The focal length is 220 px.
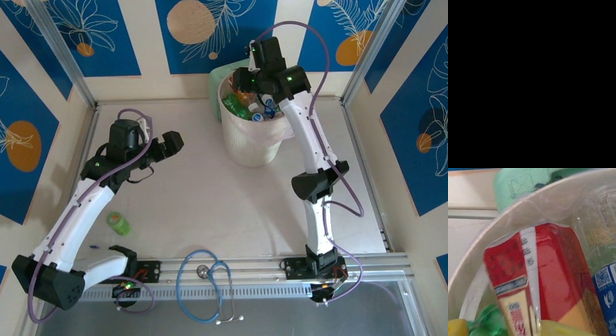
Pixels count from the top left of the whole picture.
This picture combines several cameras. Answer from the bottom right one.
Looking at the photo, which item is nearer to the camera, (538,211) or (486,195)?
(538,211)

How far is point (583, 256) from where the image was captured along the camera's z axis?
15.5 centimetres

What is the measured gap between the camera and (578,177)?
0.606ft

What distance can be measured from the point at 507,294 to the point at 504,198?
19.3cm

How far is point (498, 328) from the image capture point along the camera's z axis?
0.484 ft

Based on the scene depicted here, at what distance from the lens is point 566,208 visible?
20.4 centimetres

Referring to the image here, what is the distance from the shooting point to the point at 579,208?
20.3 centimetres

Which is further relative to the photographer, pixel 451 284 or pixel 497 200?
pixel 497 200

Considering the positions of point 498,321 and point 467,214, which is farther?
point 467,214

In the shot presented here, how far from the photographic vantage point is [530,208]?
19.0 cm

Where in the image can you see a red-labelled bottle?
[541,279]

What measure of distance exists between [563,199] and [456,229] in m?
0.42

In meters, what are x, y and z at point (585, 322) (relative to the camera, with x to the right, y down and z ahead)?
(0.028, 0.037, 0.120)

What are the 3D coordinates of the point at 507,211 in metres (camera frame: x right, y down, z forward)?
(-0.021, -0.034, 0.183)

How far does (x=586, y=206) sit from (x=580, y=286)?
0.09 meters

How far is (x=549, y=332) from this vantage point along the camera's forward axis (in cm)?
8.0

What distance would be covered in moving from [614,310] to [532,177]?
20.2 centimetres

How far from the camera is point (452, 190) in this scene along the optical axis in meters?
0.52
